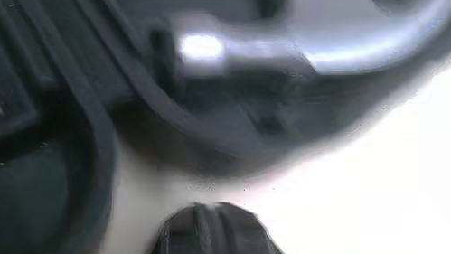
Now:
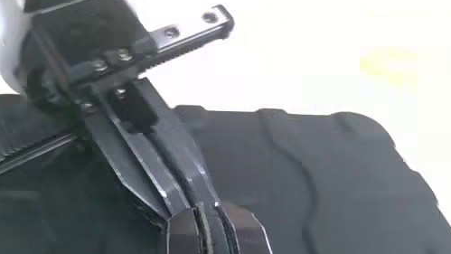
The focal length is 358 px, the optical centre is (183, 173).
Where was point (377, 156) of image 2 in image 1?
out of view
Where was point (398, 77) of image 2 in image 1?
out of view
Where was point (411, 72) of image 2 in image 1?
out of view
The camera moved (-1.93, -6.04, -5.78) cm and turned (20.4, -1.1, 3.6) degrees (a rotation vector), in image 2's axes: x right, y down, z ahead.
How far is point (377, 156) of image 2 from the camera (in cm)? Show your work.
Same point in image 1: out of view, so can't triangulate
Depth by eye ~ 18.8 cm
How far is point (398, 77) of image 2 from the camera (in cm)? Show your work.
Same point in image 1: out of view, so can't triangulate
Depth by eye ~ 41.8 cm
